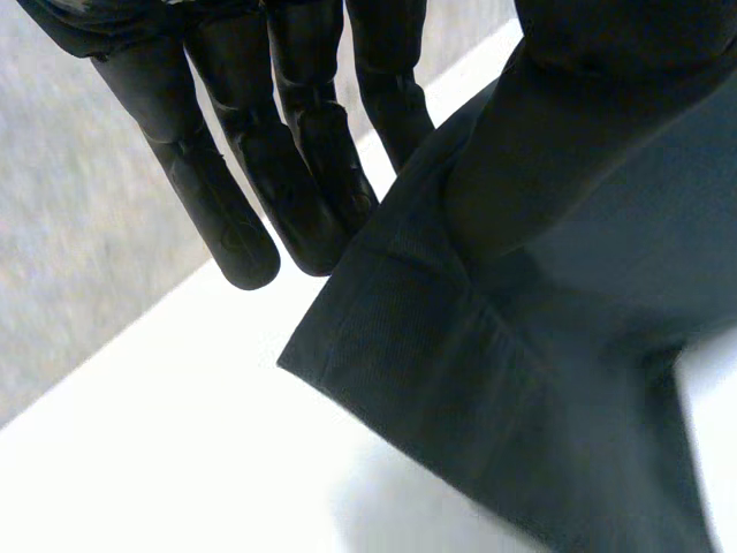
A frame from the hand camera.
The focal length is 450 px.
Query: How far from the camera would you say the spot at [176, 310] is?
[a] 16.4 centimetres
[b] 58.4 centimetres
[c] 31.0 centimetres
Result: b
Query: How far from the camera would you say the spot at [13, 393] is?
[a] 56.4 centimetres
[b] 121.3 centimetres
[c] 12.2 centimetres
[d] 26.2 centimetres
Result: a
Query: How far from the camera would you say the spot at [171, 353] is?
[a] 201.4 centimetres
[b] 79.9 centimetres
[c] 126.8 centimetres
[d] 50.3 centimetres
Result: d
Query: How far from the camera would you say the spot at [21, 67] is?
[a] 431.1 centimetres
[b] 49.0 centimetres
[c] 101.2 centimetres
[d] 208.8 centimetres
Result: b
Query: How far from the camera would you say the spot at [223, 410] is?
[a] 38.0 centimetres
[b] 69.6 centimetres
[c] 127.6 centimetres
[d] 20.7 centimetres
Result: a
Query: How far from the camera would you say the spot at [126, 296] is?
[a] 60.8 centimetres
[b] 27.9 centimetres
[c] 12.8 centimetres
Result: a
